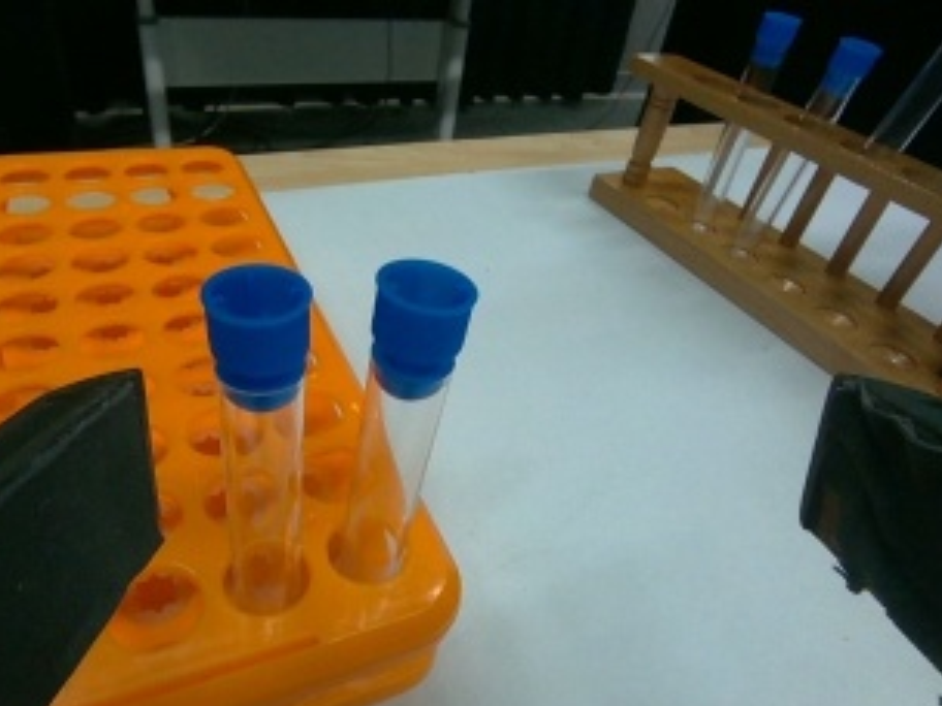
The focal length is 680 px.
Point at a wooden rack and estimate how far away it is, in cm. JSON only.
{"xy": [847, 320], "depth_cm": 31.9}
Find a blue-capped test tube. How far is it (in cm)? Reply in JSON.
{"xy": [426, 298], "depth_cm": 11.0}
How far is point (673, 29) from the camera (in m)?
1.422
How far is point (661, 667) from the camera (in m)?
0.187
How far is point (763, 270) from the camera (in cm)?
34.4
